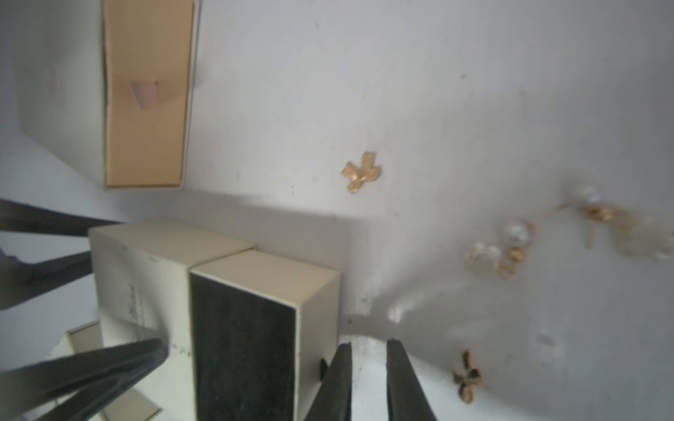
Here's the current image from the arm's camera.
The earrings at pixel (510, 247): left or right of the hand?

Pretty sure it's right.

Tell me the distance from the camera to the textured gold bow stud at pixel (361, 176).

I'd estimate 9.6 cm.

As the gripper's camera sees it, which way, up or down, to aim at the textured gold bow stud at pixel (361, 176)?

Should be up.

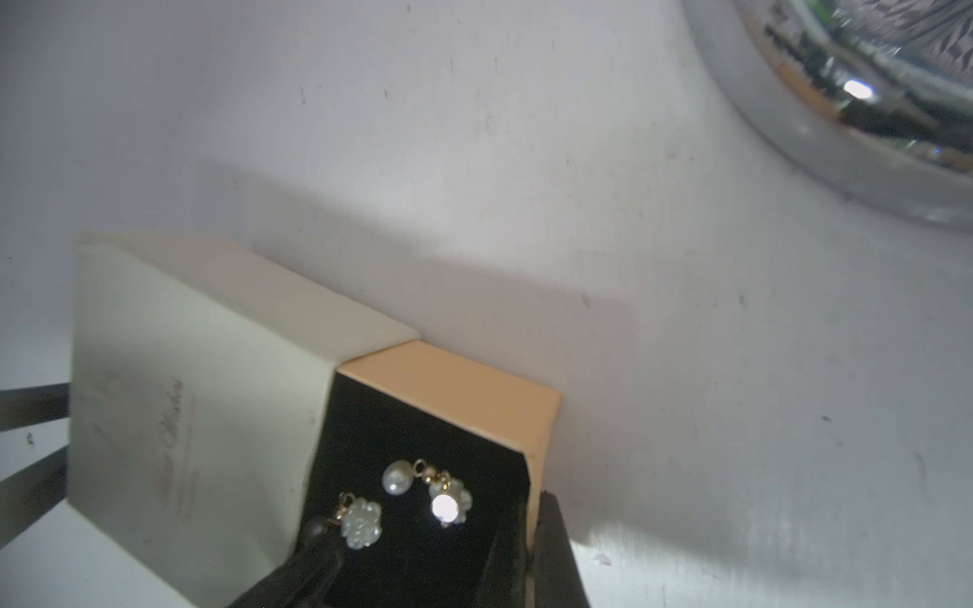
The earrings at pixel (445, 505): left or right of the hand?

Pretty sure it's left.

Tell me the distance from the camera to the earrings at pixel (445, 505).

I'd estimate 9.2 cm.

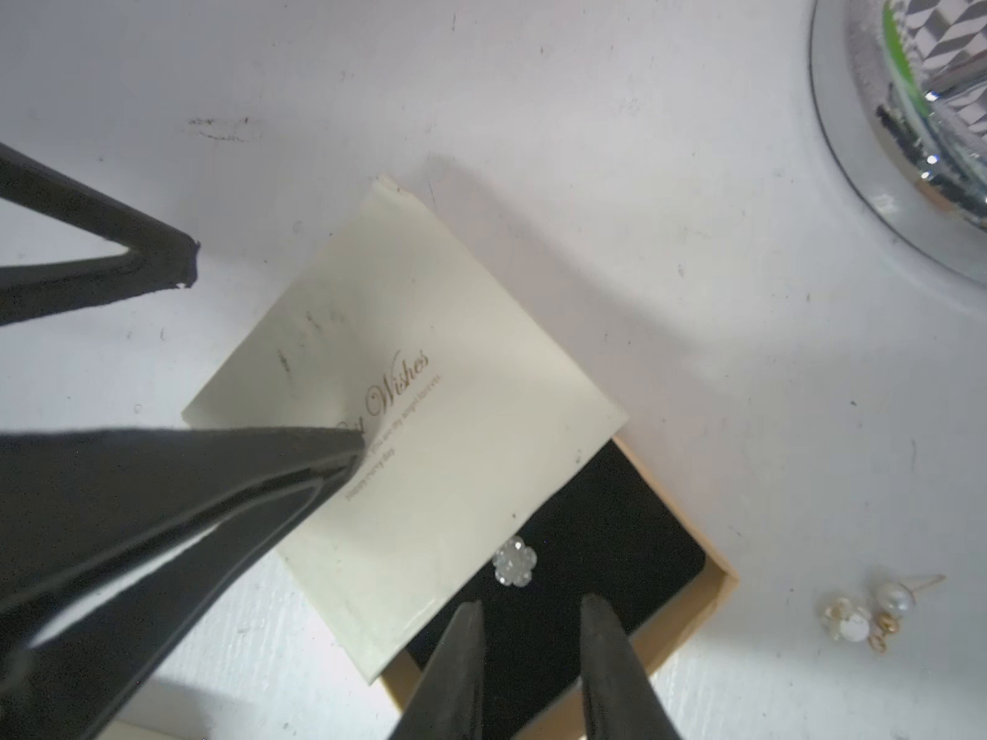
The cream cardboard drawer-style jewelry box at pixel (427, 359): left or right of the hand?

Pretty sure it's left.

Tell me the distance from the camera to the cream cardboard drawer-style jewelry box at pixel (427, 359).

I'd estimate 11.2 cm.

